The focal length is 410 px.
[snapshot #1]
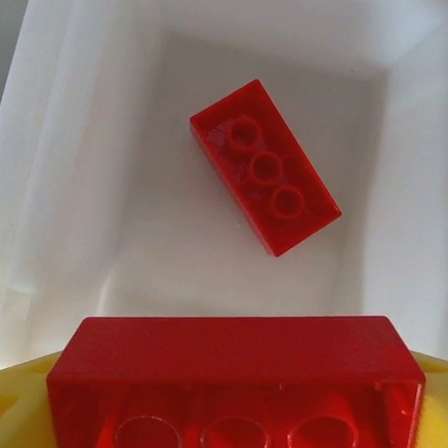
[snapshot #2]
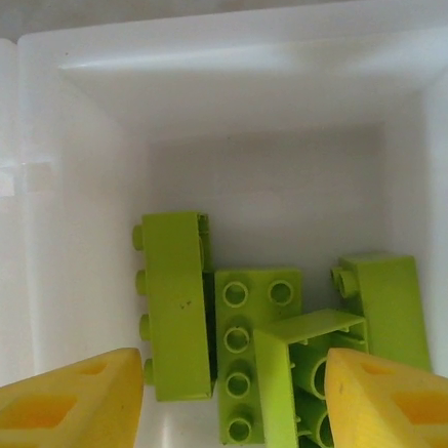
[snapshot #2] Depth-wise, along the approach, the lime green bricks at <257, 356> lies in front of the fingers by 2.9 cm.
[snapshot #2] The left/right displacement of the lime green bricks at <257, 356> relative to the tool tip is 0.8 cm to the right.
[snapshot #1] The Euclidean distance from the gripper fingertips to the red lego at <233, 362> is 2.7 cm.
